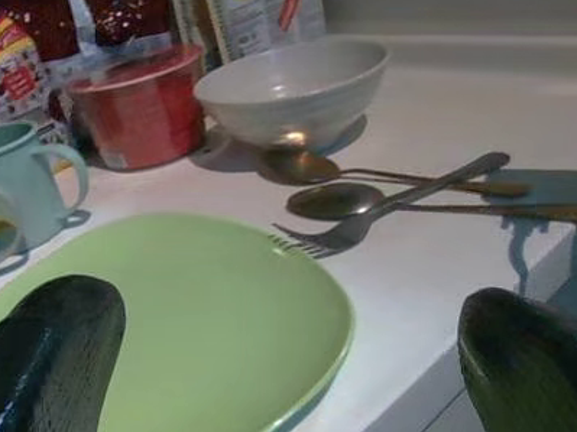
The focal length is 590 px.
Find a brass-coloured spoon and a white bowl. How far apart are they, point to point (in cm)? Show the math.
Brass-coloured spoon: at (333, 201), depth: about 39.1 cm
White bowl: at (256, 88), depth: about 52.3 cm
Difference across the image: about 12.2 cm
Depth difference = 52.3 - 39.1 = 13.2 cm
Straight-line distance = sqrt(difference across the image^2 + depth difference^2) = sqrt(12.2^2 + 13.2^2) = 18.0 cm
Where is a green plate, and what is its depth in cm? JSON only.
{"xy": [240, 327], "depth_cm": 30.4}
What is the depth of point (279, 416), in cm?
22.3
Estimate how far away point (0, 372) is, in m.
0.07
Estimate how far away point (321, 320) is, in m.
0.28
